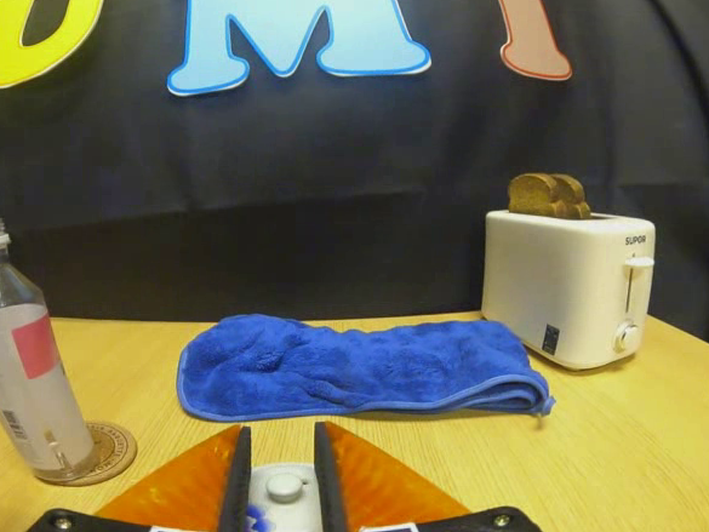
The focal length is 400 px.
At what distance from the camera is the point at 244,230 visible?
0.514m

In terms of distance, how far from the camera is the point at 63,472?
0.532 feet

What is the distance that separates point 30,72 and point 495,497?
0.829m

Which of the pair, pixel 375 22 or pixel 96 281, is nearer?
pixel 375 22

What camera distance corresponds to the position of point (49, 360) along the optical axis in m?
0.169

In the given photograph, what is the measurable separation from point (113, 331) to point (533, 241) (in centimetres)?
57.9

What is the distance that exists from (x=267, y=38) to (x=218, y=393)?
52.1 centimetres

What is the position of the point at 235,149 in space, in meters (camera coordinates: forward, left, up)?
(0.486, 0.157, 0.181)

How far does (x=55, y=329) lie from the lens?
1.579ft

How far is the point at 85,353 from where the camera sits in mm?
396

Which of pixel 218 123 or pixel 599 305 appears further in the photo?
pixel 218 123

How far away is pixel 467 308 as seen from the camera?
0.566 metres

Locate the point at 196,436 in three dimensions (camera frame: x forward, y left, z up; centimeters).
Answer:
(25.1, 11.4, -15.0)

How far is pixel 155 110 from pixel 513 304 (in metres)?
0.562

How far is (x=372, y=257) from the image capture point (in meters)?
0.537

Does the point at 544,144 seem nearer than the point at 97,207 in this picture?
No

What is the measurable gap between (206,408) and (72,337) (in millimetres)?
335

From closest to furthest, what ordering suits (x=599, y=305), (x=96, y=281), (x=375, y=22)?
1. (x=599, y=305)
2. (x=375, y=22)
3. (x=96, y=281)

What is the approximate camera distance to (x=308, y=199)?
1.675 feet

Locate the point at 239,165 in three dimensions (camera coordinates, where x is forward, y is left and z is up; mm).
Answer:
(492, 152, 156)

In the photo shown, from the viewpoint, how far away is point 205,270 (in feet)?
1.717

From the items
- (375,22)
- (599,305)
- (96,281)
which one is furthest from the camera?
(96,281)

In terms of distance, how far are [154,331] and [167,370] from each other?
0.155 metres
